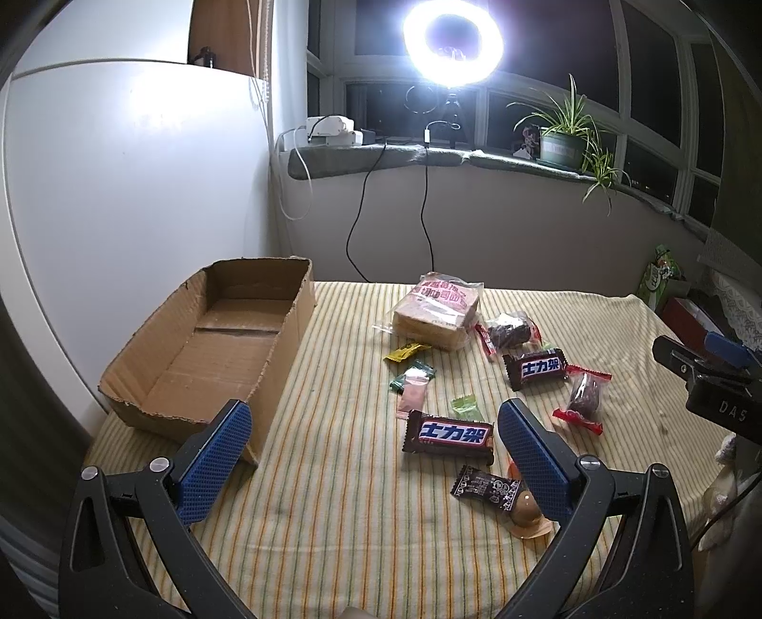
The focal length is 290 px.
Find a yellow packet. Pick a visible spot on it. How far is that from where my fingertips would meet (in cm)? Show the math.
Where the fingertips would meet: at (375, 391), depth: about 13.1 cm
Yellow packet: at (398, 355), depth: about 29.9 cm
Forward = object depth - fingertip depth = 29.9 - 13.1 = 16.8 cm
Right of the fingertips: about 2.4 cm
Down from the fingertips: about 0.7 cm
Straight-line distance = sqrt(forward^2 + right^2 + down^2) = sqrt(16.8^2 + 2.4^2 + 0.7^2) = 17.0 cm
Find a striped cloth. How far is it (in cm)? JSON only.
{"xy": [339, 521], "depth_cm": 16.6}
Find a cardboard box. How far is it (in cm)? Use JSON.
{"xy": [226, 336], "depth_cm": 32.4}
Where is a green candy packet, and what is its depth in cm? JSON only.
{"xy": [398, 383], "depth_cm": 27.4}
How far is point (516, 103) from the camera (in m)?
1.001
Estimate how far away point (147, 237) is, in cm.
28.6
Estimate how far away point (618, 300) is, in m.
0.386
